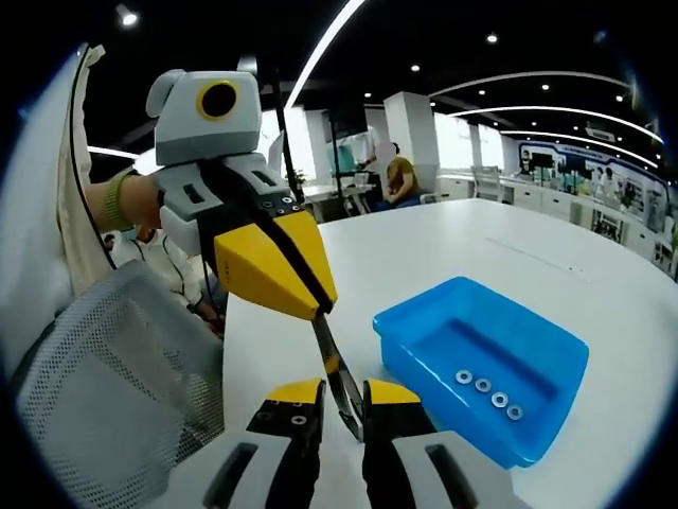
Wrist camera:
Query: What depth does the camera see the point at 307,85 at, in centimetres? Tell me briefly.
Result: The point at 307,85 lies at roughly 282.4 cm from the camera.
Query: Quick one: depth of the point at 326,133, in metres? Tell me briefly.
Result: The range from the camera to the point at 326,133 is 1.833 m.
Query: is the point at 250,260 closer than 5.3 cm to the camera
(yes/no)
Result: No.
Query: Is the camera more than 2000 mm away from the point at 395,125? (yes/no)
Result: Yes.
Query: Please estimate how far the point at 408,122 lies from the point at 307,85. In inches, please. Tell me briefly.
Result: The distance from the point at 408,122 to the point at 307,85 is 73.9 in.
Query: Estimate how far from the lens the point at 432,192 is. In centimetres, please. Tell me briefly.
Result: The point at 432,192 sits 218.2 cm from the camera.
